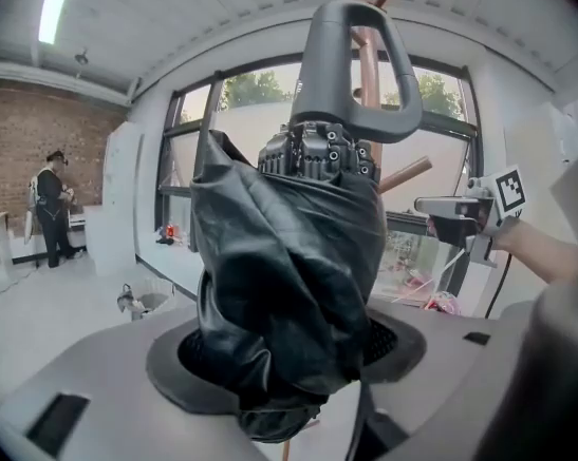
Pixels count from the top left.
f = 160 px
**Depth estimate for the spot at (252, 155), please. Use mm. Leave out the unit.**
1394

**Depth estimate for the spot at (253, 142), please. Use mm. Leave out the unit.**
1370

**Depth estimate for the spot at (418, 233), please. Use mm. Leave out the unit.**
998

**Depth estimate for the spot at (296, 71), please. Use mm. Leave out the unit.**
1112

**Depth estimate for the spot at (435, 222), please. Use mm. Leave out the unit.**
223

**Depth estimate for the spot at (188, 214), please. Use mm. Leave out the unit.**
1818

